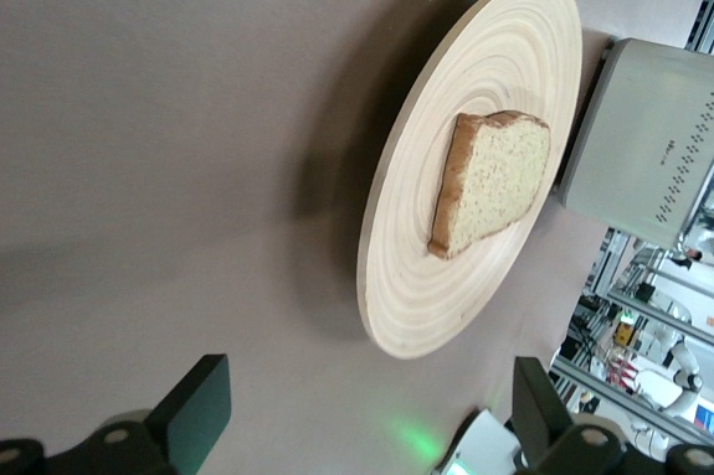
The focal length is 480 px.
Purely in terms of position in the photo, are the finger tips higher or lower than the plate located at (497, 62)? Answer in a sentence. The finger tips are lower in the photo.
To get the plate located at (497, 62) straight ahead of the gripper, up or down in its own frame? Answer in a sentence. For pointing at the plate located at (497, 62), the required vertical shift in the gripper's frame is up.
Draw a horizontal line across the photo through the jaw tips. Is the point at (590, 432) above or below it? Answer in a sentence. The point at (590, 432) appears below the jaw tips in the photo.
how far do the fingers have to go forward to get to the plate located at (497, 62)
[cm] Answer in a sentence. In the gripper's forward direction, the gap from the tips to the plate located at (497, 62) measures 19.8 centimeters.
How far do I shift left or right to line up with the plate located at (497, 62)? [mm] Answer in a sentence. The arm's lateral step to align the jaws with the plate located at (497, 62) is 80 millimeters right.
